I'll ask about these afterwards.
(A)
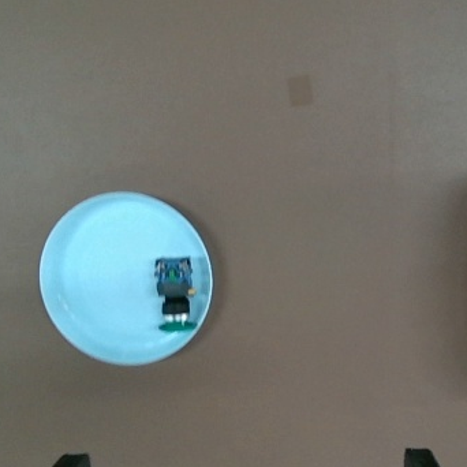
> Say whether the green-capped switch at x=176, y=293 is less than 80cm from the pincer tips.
yes
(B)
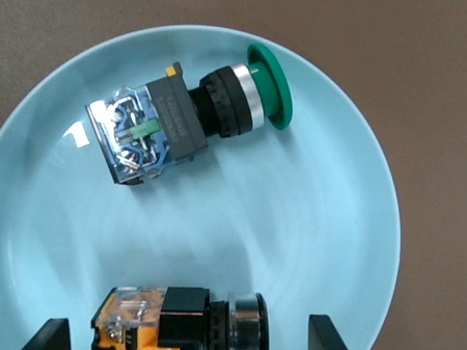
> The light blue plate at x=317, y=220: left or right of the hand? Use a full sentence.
The lateral correction needed for the light blue plate at x=317, y=220 is to the right.
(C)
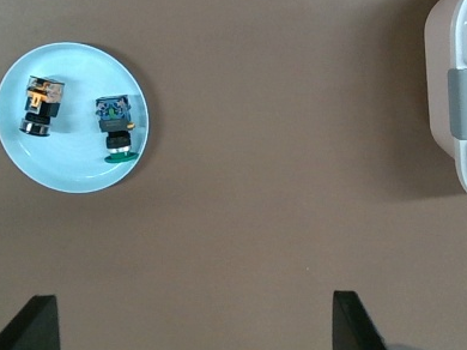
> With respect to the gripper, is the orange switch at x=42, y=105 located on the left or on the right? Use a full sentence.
To grasp the orange switch at x=42, y=105, the jaws have to slide left.
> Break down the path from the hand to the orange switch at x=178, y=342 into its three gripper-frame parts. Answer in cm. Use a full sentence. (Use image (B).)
Measured from the fingertips in the gripper frame, the orange switch at x=178, y=342 lies 0.4cm left, 0.0cm down and 1.4cm back.
